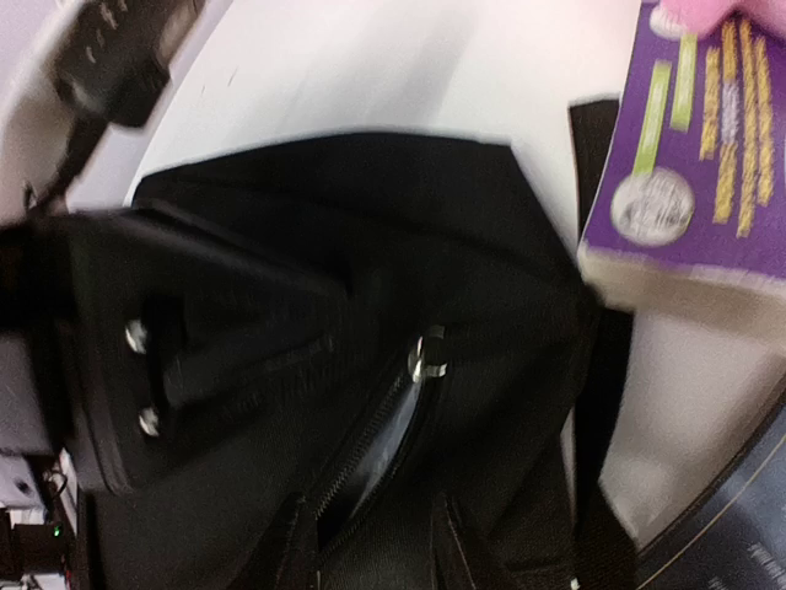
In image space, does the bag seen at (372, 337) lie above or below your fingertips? Above
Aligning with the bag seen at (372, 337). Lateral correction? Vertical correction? 0.2 inches left and 1.0 inches up
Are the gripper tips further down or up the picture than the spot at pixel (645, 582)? Up
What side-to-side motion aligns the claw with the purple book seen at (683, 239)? 2.9 inches right
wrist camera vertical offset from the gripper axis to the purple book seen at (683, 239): 2.4 inches up
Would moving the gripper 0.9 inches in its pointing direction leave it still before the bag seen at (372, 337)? Yes
